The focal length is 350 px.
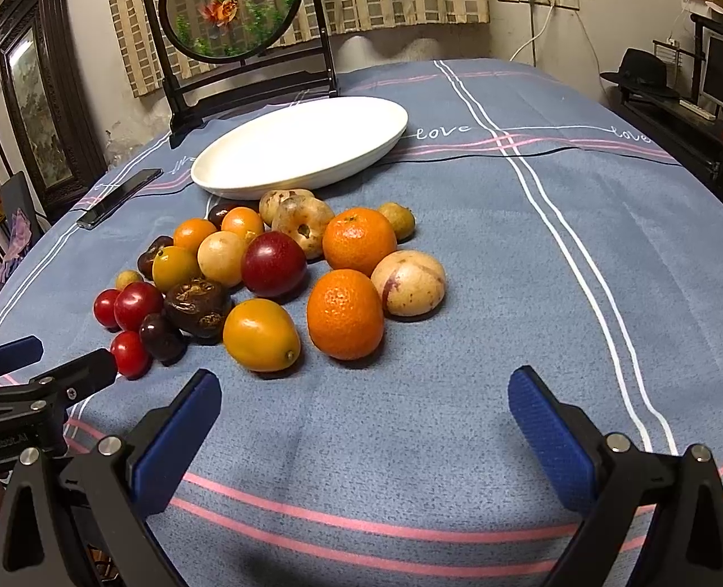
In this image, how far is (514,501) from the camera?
0.105m

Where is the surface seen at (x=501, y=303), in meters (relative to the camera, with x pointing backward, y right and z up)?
(-0.183, 0.078, -0.006)

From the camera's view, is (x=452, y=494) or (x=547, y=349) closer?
(x=452, y=494)

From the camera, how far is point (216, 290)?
0.205m

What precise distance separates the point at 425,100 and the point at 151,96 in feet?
4.531

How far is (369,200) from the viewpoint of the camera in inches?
11.10

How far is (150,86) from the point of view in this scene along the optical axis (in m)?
1.074

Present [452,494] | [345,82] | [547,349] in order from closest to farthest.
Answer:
1. [452,494]
2. [547,349]
3. [345,82]

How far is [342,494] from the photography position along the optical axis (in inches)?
4.72

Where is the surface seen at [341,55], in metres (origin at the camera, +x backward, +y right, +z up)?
(-1.048, -0.076, 0.863)

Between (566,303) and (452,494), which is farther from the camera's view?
(566,303)

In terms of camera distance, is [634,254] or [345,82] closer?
[634,254]

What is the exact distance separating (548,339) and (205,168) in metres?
0.389

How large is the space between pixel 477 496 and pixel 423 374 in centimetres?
6.6

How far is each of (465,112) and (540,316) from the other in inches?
13.07

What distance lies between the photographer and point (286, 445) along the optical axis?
0.463 feet

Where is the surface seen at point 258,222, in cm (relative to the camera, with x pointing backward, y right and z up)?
(-25.1, -7.8, 5.3)

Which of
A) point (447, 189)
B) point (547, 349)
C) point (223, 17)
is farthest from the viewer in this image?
point (223, 17)

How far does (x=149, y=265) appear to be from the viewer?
0.833 ft

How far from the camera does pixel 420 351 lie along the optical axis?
172 mm

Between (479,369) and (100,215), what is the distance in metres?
0.517

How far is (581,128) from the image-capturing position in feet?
1.039

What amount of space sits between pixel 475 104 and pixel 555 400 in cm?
44.5
